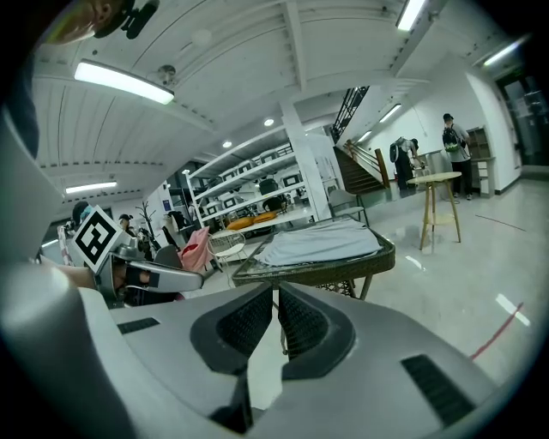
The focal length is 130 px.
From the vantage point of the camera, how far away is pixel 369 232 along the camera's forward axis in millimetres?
499

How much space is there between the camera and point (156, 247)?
226.5cm

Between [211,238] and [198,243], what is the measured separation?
0.810 ft

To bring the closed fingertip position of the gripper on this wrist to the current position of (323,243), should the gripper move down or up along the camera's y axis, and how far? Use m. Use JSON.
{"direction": "down", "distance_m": 0.055}

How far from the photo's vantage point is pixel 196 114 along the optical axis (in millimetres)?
1794

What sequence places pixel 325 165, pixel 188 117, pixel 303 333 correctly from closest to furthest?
pixel 303 333 < pixel 188 117 < pixel 325 165

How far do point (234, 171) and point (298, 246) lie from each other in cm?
194.8

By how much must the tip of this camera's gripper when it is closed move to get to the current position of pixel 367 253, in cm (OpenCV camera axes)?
(31.4, 6.0, 26.7)

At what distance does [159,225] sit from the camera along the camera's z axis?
390.8cm

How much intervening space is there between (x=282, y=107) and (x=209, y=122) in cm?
149.8

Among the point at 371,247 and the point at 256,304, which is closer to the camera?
the point at 256,304

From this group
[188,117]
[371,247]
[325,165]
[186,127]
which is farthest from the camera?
[325,165]

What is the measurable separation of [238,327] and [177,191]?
706.5cm

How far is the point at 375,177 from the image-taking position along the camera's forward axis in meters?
3.751

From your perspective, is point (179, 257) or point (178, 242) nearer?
point (179, 257)

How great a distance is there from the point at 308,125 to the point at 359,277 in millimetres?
7781

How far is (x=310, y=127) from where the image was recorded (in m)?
5.933

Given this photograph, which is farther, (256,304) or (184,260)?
(184,260)

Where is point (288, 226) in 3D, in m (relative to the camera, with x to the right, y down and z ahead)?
(0.277, 0.153, 2.683)

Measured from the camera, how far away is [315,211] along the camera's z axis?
1.787m

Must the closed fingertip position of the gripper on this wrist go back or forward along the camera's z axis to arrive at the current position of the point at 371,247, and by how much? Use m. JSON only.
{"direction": "forward", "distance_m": 0.287}

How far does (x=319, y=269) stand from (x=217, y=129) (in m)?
3.219

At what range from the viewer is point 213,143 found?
9.064 ft

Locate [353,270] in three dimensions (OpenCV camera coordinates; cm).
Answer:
(24.9, 16.2, 36.2)

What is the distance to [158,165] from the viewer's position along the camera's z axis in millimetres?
2582

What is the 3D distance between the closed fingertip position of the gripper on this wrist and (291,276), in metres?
0.359

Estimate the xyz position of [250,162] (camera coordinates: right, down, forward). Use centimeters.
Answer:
(-39.5, -92.5, 199.3)
